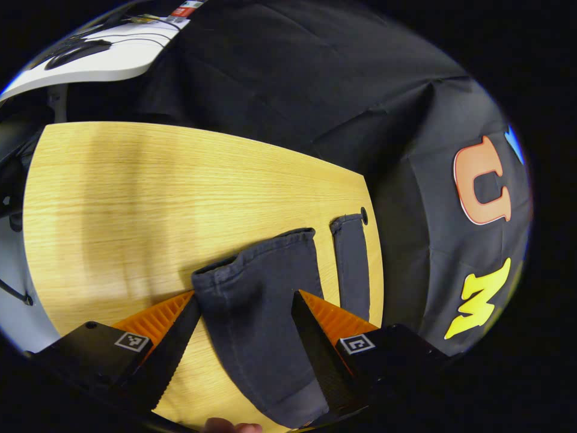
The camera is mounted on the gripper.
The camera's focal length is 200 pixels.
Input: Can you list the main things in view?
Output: Wooden table, dark fabric, black backdrop, colorful letters, gripper fingers
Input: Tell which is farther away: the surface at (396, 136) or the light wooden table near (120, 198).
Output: It would be the surface at (396, 136).
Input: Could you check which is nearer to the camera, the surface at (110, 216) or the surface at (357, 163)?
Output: That's the surface at (110, 216).
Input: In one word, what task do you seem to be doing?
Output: Folding
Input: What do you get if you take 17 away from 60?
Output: Taking 17 away from 60 leaves 43.
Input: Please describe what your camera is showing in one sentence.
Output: Two gripper fingers with orange inner parts reach over dark fabric on a light wooden table, with a black backdrop carrying colorful letters behind it.
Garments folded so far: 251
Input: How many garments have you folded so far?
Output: 251 garments
